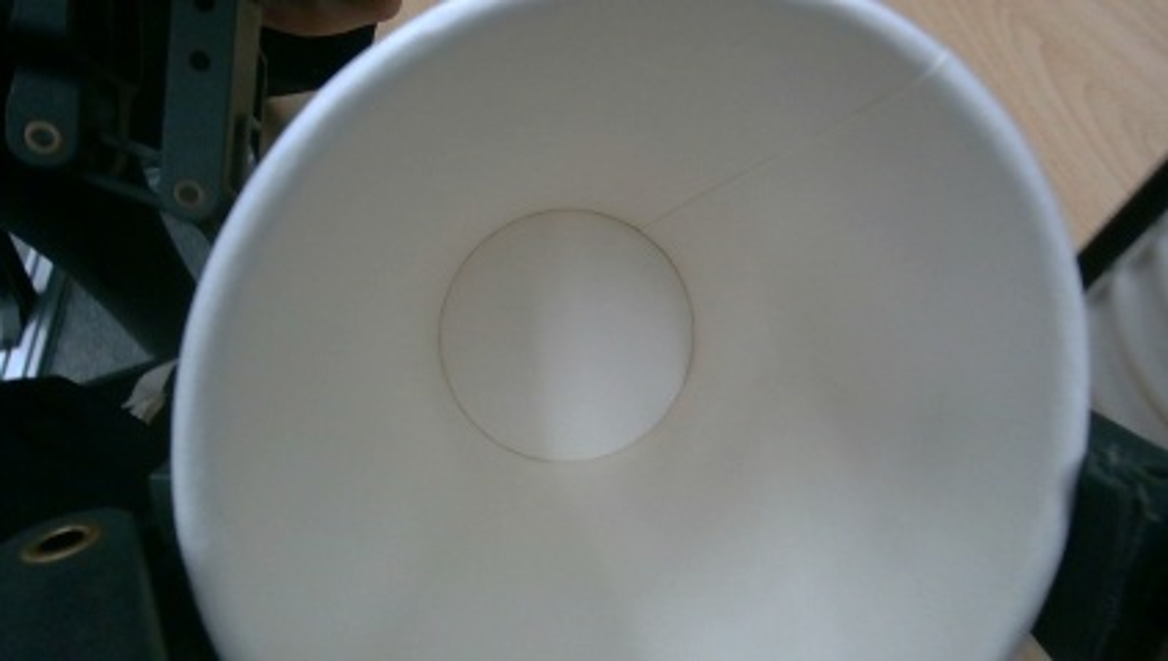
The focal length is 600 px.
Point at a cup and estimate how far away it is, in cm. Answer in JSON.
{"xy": [566, 337], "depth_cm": 12.9}
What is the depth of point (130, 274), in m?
0.39
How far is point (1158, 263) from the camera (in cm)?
10.8
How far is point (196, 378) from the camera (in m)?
0.06
